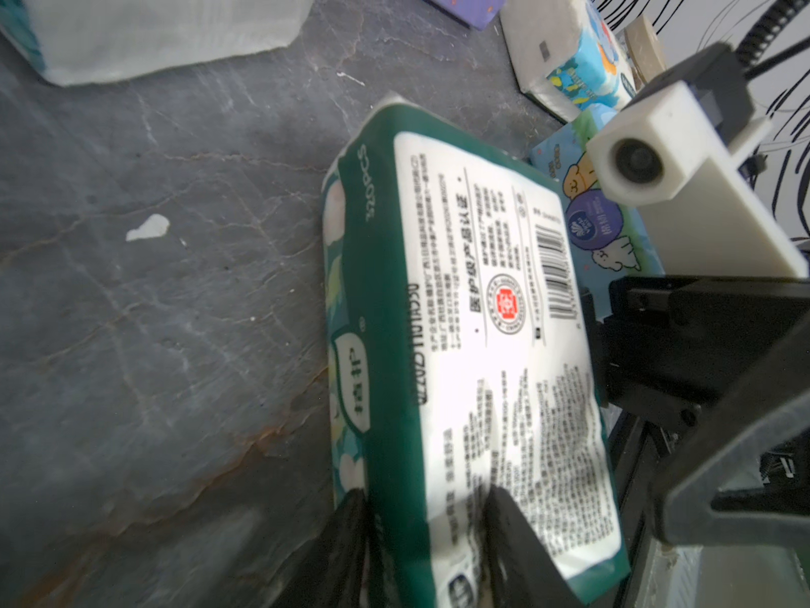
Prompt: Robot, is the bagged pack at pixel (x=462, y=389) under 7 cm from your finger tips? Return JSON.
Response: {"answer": true}

